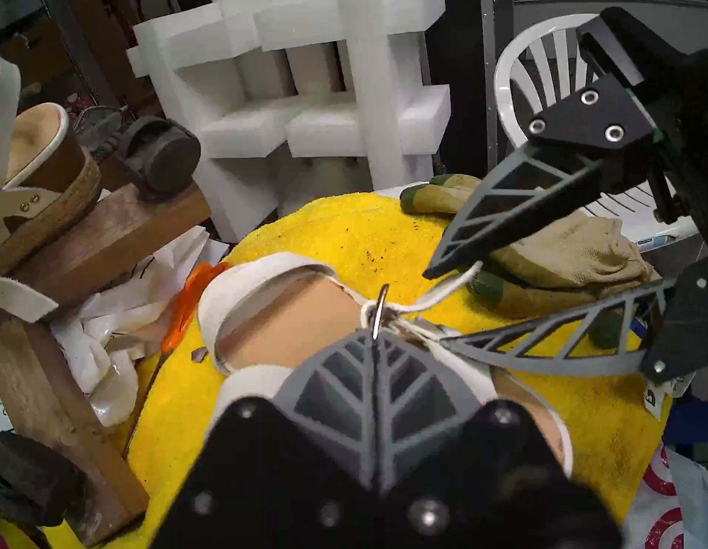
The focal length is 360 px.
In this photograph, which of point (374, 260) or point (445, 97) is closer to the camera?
point (374, 260)

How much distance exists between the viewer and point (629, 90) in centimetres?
11.2

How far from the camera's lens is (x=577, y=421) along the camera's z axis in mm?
179

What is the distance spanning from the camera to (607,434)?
17.1 centimetres

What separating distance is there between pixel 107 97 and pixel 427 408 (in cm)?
251.6

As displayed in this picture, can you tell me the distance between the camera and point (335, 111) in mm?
879

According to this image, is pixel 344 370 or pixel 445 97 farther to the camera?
pixel 445 97

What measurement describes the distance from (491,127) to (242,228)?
0.860 m

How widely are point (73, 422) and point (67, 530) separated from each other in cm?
7.4

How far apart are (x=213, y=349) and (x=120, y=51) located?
105.30 inches

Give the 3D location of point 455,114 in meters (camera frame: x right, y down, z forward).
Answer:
(0.303, -0.476, 1.018)

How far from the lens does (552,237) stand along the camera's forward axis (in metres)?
0.256

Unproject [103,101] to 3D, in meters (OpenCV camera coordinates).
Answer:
(-1.425, -0.948, 1.827)

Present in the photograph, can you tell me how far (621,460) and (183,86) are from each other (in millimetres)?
1117

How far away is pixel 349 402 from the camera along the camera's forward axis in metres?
0.084

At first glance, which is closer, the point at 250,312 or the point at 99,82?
the point at 250,312

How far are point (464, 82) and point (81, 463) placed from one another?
1.095 m

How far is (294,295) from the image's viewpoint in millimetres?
242

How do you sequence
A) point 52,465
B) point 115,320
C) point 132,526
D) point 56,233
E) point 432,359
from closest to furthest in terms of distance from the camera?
point 432,359 → point 52,465 → point 132,526 → point 56,233 → point 115,320

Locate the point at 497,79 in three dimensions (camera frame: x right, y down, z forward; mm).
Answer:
(360, -488, 828)

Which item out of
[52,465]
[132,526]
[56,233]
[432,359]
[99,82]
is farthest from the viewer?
[99,82]

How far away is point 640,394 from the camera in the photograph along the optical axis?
17.9 centimetres

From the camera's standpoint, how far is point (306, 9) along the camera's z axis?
65.1cm
